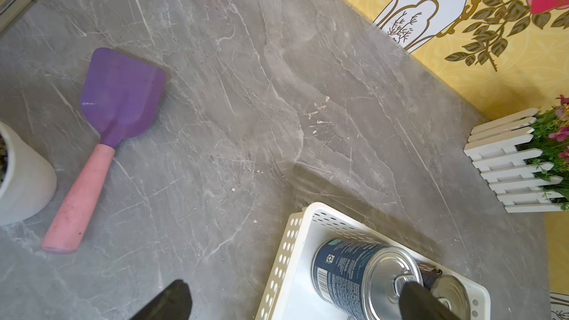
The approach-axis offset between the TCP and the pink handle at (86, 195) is 0.12 m.
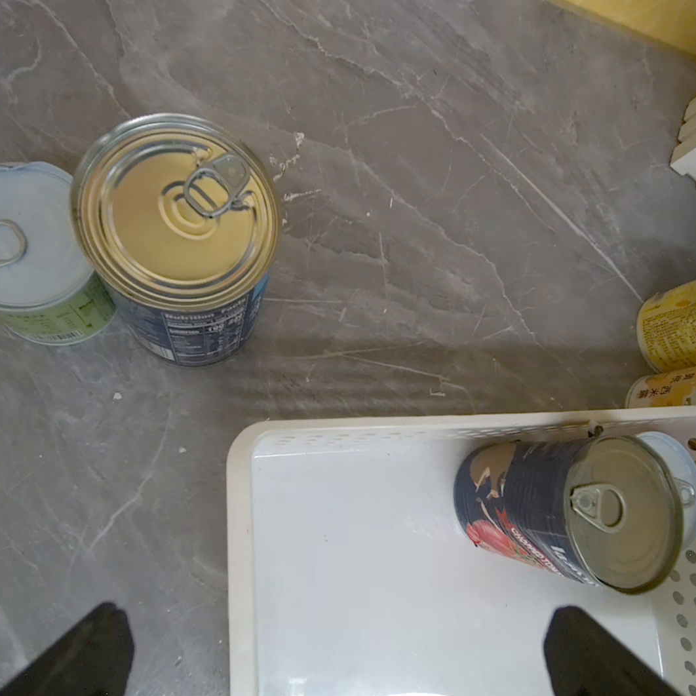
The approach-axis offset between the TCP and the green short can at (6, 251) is 0.16 m.
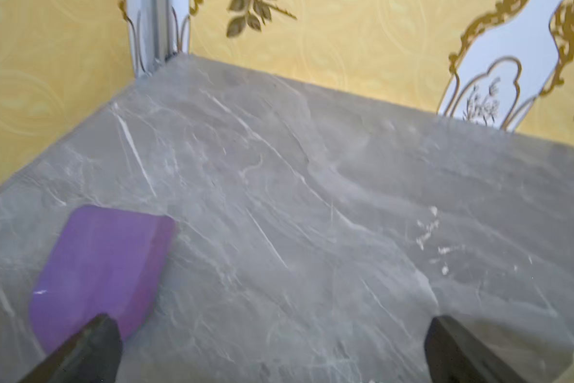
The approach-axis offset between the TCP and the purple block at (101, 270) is 0.09 m.
